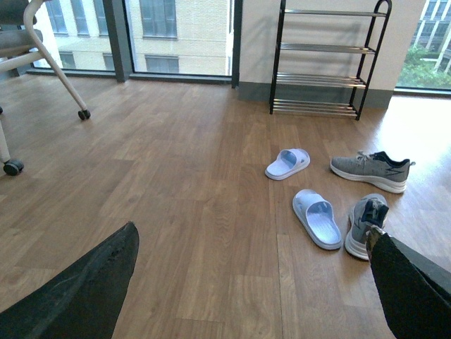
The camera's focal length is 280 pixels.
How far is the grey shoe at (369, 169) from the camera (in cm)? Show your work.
Real size ≈ 10.7 cm
Endpoints: (366, 182), (375, 153)
Size in pixels = sqrt((375 - 366)^2 + (182 - 153)^2) = 30 px
Depth = focal length * real size / size in pixels = 280 * 10.7 / 30 = 99.9 cm
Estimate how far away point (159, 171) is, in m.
1.060
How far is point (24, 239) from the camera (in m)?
0.744
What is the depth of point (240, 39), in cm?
159.8
